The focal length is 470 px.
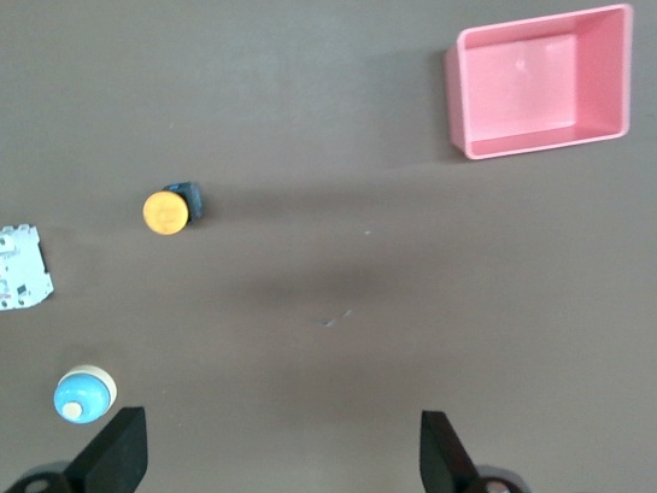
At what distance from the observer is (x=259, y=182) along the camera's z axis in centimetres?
48.5

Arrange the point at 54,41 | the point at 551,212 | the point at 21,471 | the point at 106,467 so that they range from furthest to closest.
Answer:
the point at 21,471, the point at 551,212, the point at 54,41, the point at 106,467

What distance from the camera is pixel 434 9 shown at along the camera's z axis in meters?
0.45

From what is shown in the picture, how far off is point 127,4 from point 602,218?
1.746 ft

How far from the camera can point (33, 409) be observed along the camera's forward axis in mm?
541

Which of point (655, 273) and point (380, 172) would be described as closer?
point (380, 172)

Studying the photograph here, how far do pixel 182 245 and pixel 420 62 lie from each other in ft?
1.01

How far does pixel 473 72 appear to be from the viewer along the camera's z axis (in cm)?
46.4

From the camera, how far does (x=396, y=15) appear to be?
0.45 m

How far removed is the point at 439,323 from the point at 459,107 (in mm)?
239

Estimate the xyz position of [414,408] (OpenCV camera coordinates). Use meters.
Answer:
(0.103, 0.195, 0.560)

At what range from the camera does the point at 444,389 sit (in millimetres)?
556

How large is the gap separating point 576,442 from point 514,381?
0.13 meters

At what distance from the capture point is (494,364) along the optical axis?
550 millimetres

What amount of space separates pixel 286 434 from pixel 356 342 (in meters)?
0.15

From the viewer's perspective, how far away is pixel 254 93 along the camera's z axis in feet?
1.52

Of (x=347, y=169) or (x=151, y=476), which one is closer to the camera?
(x=347, y=169)

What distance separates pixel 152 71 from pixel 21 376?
0.38m

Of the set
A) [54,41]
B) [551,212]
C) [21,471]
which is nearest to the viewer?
[54,41]

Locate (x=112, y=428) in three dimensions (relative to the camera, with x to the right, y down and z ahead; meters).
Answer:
(-0.061, 0.052, 0.130)

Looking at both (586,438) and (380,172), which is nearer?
(380,172)

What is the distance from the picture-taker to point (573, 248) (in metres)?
0.52

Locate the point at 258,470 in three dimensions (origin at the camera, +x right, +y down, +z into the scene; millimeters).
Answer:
(-88, 280, 575)
